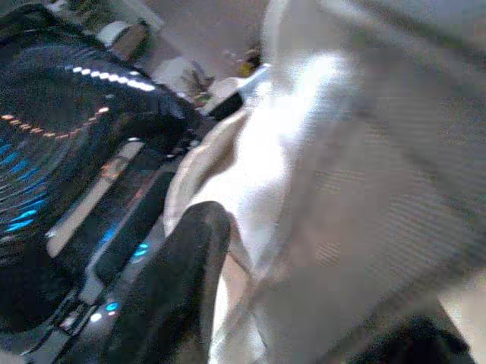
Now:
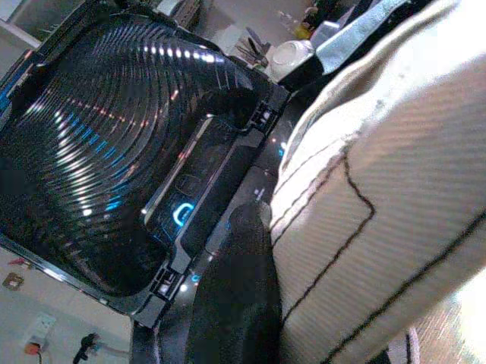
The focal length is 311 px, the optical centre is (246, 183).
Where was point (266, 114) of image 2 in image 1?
[193, 142]
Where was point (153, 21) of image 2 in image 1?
[83, 42]
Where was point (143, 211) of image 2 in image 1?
[49, 234]
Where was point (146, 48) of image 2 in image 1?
[71, 67]
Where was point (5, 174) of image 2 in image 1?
out of view
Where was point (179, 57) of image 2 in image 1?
[106, 78]
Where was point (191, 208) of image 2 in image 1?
[109, 234]
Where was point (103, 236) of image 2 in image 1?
[1, 261]
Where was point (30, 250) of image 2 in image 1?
out of view
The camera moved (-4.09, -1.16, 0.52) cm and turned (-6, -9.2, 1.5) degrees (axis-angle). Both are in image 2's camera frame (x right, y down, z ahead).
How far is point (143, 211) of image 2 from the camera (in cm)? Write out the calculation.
Match in image 1: (49, 234)
Lens distortion: small
Corrected for the turn = (49, 234) rotated by (6, 9.2, -1.5) degrees = (116, 202)
Parallax in x = 116 - 143 = -27 px
Pixels from centre = 116 - 246 = -130 px
Depth = (focal length * move right - pixels from centre * move ahead) / parallax = (311 * (-4.09) - (-130) * 0.52) / (-27) = (-1271.99 - (-67.6)) / (-27) = -1204.39 / (-27) = 44.6 cm
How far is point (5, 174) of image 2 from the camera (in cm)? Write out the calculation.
Match in image 1: out of view, so can't triangulate
Depth by eye ~ 45.0 cm
